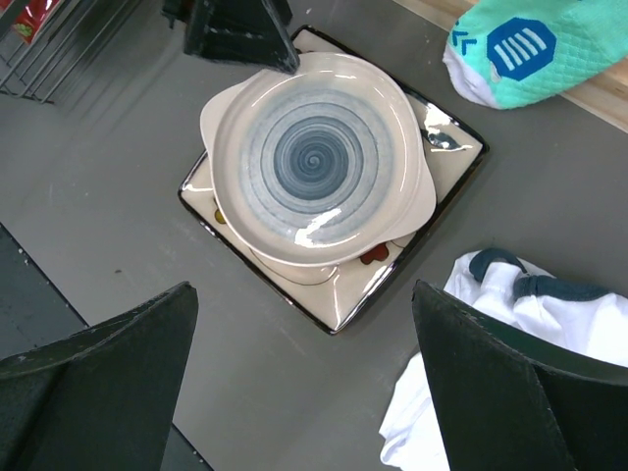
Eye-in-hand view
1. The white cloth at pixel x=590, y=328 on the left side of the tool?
No
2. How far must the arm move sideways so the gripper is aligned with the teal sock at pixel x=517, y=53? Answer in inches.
6.2 inches to the right
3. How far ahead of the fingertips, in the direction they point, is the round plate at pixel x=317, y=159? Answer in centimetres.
~19.3 centimetres
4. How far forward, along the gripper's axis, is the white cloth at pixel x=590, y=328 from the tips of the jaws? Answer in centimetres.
~4.0 centimetres
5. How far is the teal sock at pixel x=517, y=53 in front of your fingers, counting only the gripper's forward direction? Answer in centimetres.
~21.1 centimetres
